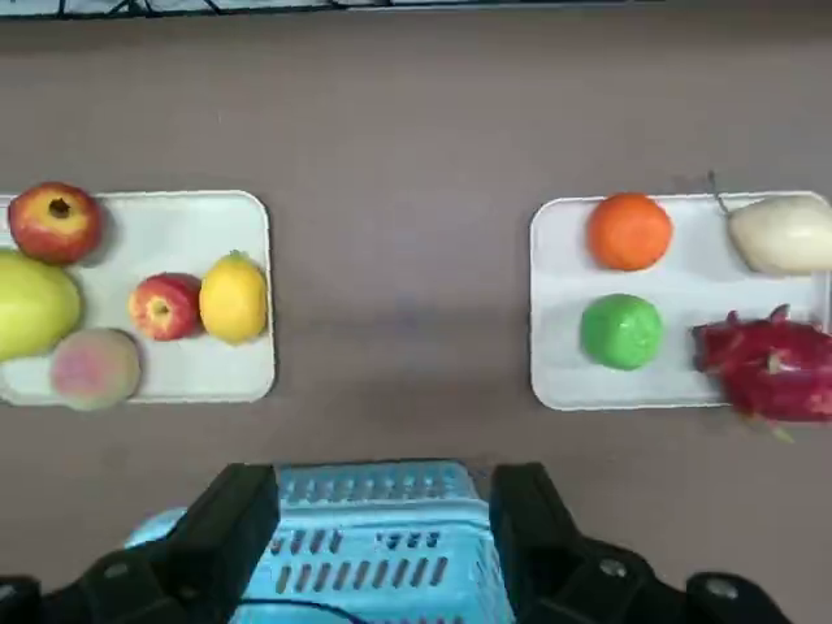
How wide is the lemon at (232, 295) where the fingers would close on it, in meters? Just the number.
0.061
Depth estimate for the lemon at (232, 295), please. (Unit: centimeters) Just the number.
46.8
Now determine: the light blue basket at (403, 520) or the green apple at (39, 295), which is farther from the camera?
green apple
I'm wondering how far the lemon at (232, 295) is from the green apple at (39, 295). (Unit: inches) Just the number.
7.1
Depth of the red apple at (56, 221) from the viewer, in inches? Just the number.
18.0
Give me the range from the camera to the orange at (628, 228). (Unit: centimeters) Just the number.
45.1
